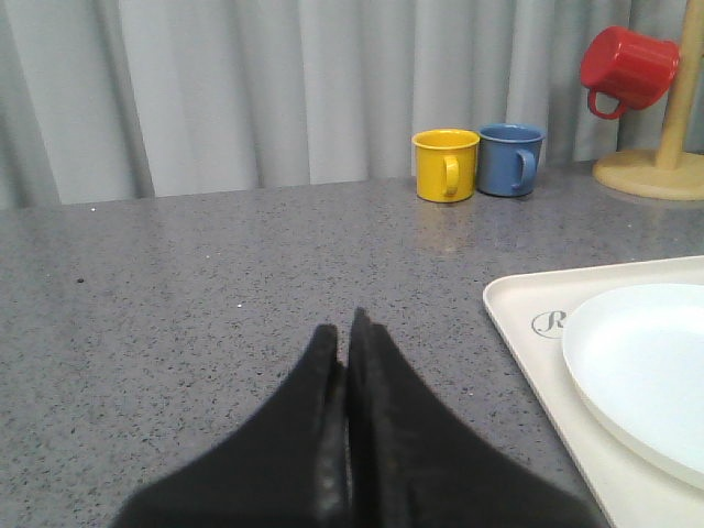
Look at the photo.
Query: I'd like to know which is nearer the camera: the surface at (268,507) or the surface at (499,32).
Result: surface at (268,507)
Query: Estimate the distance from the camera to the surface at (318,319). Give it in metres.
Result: 0.428
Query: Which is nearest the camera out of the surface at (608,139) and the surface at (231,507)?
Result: surface at (231,507)
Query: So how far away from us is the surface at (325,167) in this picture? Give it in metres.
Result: 0.712
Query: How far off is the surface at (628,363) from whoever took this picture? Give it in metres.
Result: 0.358
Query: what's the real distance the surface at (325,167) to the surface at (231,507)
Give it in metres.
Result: 0.668
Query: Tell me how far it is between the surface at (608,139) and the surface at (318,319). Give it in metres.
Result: 0.523
